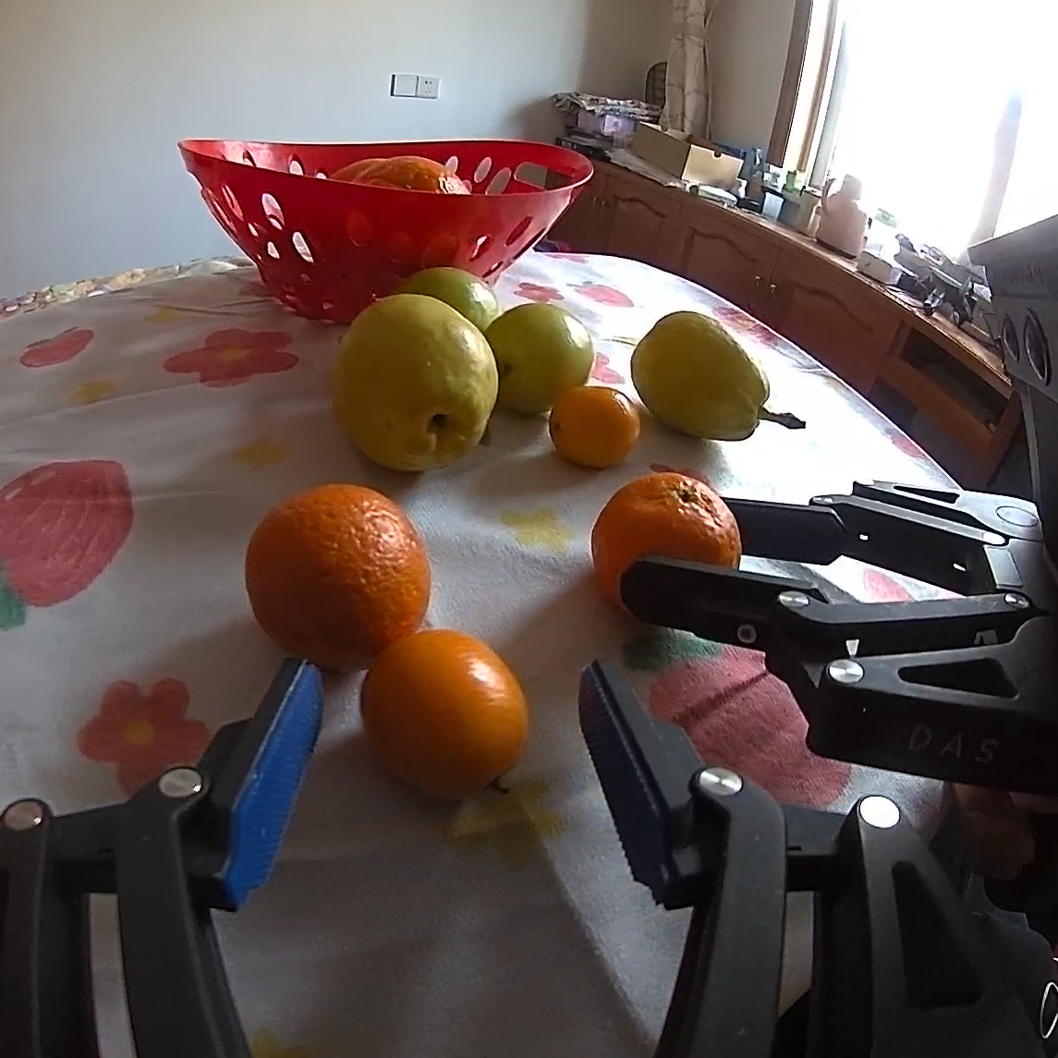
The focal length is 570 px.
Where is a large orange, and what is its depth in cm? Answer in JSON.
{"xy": [338, 581], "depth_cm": 11.9}
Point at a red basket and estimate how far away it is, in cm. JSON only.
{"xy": [328, 248], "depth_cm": 23.6}
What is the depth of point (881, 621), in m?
0.09
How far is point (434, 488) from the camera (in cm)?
20.3
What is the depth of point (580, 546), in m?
0.19
